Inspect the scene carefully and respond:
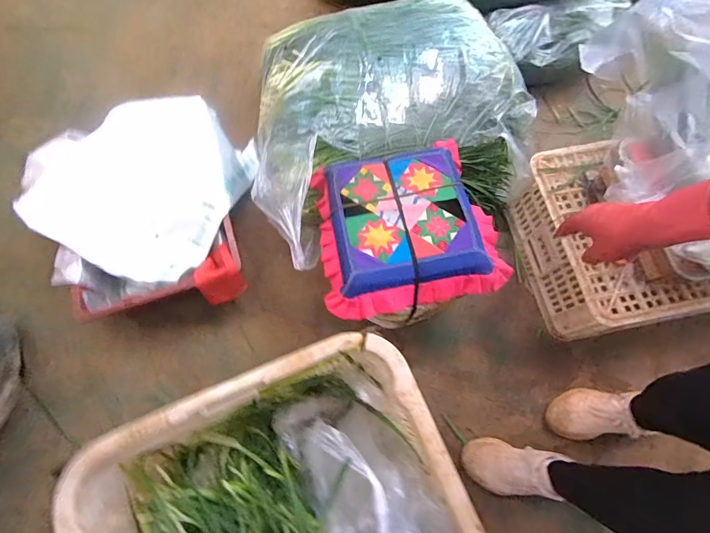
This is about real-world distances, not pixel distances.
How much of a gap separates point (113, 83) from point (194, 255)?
65.6 cm

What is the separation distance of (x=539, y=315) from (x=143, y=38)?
1.344 metres

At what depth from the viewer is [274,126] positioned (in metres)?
0.792

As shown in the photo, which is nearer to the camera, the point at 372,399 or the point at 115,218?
the point at 372,399

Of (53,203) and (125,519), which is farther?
(53,203)

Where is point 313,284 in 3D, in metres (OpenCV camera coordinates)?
(-0.101, 0.042, 0.928)

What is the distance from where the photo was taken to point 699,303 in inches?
29.15

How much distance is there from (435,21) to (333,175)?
46.5 centimetres

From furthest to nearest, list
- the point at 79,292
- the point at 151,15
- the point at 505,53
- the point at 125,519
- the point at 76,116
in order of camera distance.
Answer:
1. the point at 151,15
2. the point at 76,116
3. the point at 505,53
4. the point at 79,292
5. the point at 125,519

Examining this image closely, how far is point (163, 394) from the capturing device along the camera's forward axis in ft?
2.717

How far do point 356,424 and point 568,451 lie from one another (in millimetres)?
470

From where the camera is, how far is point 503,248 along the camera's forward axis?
97.6cm

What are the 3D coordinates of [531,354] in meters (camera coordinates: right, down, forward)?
(0.401, 0.199, 0.891)

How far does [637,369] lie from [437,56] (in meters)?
0.824

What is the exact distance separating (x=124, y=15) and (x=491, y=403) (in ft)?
4.933

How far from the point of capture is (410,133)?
32.84 inches

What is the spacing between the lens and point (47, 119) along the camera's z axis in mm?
1021

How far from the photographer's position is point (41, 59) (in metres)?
1.083

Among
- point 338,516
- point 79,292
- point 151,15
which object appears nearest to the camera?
point 338,516

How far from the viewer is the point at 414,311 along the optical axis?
29.02 inches

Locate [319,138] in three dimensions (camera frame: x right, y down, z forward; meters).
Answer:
(-0.075, -0.267, 0.797)

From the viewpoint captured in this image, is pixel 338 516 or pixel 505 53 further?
pixel 505 53

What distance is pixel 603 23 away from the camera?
96.8cm
